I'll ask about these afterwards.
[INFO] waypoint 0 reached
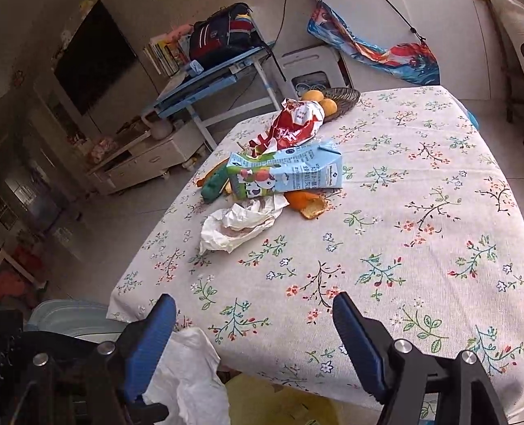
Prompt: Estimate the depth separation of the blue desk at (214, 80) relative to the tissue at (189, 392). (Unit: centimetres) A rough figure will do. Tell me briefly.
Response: It's 97 cm deeper.

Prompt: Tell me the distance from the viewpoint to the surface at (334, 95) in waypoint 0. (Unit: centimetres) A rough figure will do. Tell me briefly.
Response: 47 cm from the camera.

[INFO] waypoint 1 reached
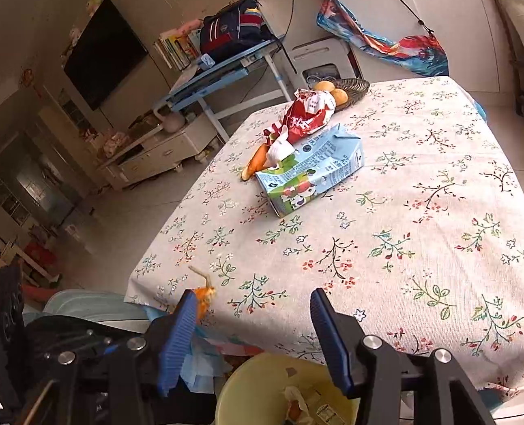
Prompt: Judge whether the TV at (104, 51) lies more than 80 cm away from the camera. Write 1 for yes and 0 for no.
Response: 1

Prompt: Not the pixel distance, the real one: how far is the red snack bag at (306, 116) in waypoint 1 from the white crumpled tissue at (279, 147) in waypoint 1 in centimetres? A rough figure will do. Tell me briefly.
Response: That's roughly 11 cm.

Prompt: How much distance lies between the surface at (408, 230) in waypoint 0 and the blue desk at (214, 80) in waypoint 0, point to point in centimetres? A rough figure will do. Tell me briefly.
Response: They're about 118 cm apart.

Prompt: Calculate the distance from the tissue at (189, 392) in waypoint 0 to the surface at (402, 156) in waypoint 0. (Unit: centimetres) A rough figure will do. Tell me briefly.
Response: About 32 cm.

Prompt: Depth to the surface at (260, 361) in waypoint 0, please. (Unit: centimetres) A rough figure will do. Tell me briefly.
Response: I'd say 17 cm.

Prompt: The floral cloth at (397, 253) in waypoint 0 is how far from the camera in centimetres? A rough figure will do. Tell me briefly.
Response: It's about 18 cm away.

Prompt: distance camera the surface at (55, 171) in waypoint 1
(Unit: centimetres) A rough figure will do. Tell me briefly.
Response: Somewhere near 344 cm.

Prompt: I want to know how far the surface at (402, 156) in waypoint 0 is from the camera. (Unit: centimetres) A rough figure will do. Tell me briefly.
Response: It's roughly 27 cm from the lens.

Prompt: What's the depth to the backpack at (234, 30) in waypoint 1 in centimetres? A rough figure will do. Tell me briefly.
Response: Roughly 94 cm.

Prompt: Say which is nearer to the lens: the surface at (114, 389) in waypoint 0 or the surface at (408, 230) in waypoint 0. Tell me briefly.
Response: Pretty sure it's the surface at (114, 389) in waypoint 0.

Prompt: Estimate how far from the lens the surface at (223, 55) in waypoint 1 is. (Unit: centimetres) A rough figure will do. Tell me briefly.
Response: 103 cm from the camera.

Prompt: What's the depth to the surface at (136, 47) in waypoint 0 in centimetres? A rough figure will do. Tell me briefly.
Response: I'd say 144 cm.

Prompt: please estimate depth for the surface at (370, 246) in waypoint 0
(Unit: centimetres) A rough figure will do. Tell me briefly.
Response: That's 20 cm.

